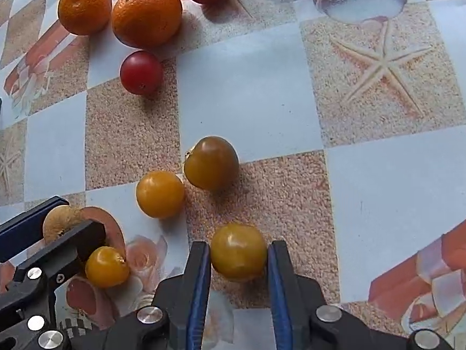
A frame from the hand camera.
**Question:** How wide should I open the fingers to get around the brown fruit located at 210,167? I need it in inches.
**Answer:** 0.9 inches.

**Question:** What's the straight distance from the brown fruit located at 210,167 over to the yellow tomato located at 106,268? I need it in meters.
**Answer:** 0.074 meters.

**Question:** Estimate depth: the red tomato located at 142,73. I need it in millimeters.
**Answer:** 151 millimeters.

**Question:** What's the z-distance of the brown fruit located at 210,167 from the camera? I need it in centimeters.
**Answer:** 12.9 centimeters.

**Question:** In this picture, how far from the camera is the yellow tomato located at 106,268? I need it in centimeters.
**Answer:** 14.6 centimeters.

